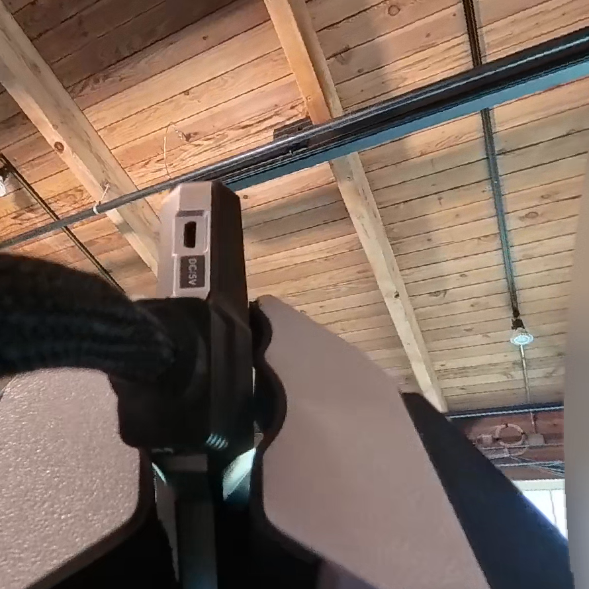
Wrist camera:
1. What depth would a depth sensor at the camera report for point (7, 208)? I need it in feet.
11 feet
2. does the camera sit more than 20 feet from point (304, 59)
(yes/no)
No
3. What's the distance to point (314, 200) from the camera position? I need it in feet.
10 feet
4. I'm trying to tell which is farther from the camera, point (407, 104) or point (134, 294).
Point (134, 294)
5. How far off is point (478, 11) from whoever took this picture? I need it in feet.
8 feet
